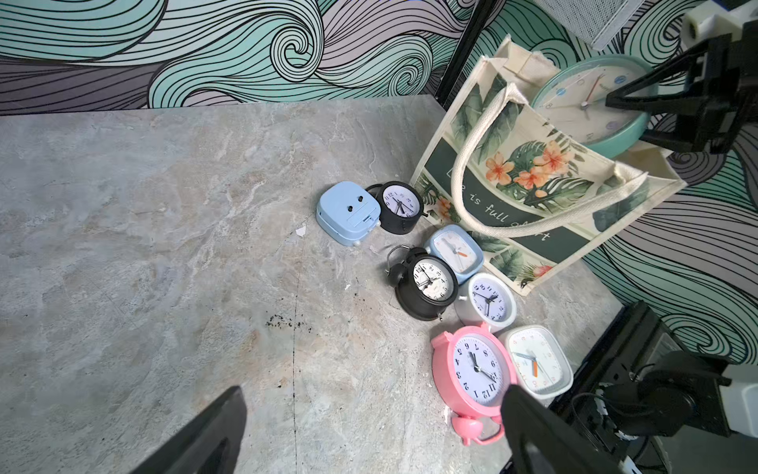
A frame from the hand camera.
how much further forward from the jaw tips to the big teal alarm clock at pixel x=591, y=102
Options: 20.2 cm | 30.6 cm | 46.3 cm | 13.3 cm
-> 30.6 cm
What's the left-right and up-down distance between where the gripper is pointing and the big teal alarm clock at pixel x=591, y=102?
Options: left by 27.1 cm, then up by 8.4 cm | right by 27.1 cm, then down by 8.4 cm | left by 27.1 cm, then down by 8.4 cm | right by 27.1 cm, then up by 8.4 cm
-> right by 27.1 cm, then up by 8.4 cm
